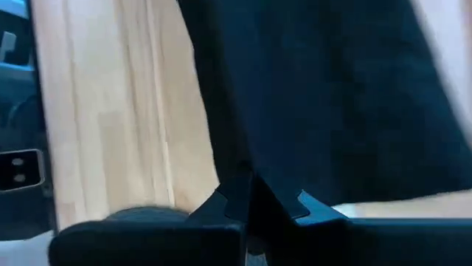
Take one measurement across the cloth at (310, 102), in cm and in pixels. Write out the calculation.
Actual span: about 13.4 cm
Opposite edges: (204, 102), (448, 102)
Span in pixels = 448 - 204 = 244 px
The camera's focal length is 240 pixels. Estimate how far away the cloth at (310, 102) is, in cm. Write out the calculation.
Distance from the camera = focal length * actual span / span in pixels = 240 * 13.4 / 244 = 13.2 cm
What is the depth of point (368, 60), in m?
0.123
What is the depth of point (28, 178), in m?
0.272
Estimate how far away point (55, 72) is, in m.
0.275
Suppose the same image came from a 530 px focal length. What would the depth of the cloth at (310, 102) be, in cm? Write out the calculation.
Distance from the camera = focal length * actual span / span in pixels = 530 * 13.4 / 244 = 29.1 cm
